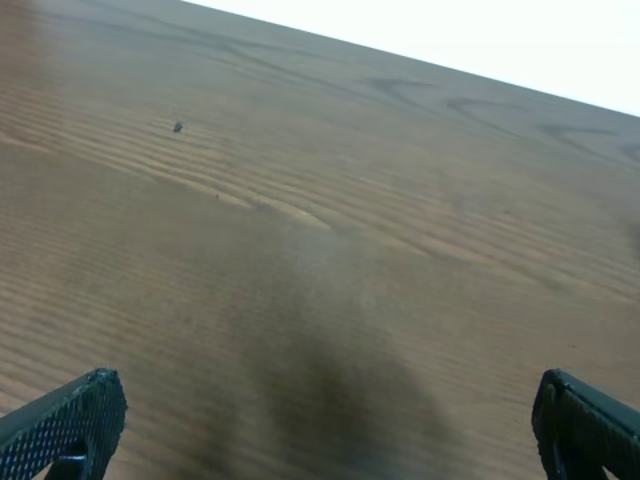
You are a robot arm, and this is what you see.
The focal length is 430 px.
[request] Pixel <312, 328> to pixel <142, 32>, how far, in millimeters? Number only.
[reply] 418
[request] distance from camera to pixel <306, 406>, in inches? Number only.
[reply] 8.9
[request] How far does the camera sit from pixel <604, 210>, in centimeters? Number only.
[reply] 39.0
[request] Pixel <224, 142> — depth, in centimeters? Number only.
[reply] 37.1
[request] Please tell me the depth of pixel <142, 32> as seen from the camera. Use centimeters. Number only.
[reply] 48.8
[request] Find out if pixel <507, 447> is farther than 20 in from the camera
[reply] No
